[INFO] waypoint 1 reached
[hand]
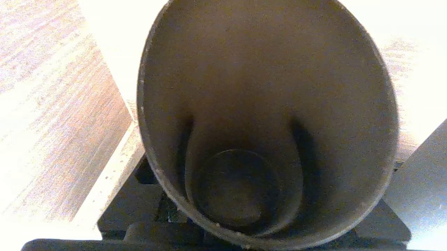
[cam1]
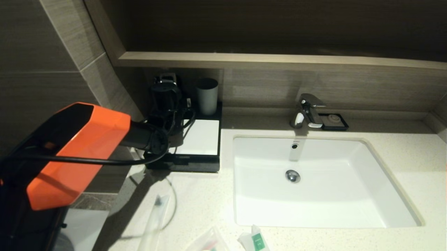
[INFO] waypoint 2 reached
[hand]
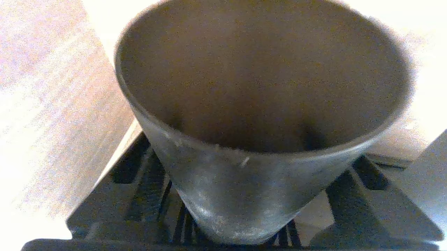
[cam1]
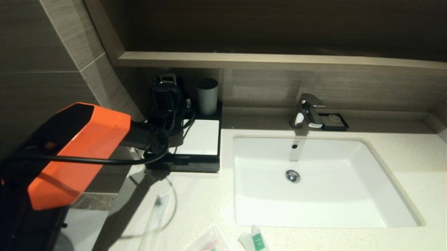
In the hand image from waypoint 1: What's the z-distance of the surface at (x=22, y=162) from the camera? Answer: 4.6 in
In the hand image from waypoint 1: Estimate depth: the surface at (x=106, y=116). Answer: 7.0 in
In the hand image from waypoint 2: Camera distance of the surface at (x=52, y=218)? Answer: 5.5 in
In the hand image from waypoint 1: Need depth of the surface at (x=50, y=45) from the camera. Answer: 4.9 in
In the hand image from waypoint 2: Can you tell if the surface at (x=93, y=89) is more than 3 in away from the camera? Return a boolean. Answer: true
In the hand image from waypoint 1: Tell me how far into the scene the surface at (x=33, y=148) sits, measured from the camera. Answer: 4.8 in
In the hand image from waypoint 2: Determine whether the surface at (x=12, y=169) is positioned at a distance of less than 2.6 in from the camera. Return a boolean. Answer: false
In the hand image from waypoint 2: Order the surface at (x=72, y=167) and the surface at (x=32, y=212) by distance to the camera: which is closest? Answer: the surface at (x=32, y=212)
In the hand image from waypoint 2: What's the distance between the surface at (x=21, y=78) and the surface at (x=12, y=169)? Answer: 1.8 in
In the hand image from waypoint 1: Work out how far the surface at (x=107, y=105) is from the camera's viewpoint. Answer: 7.0 in
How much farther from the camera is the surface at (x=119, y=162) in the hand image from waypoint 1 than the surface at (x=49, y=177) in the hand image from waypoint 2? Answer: 2.3 in
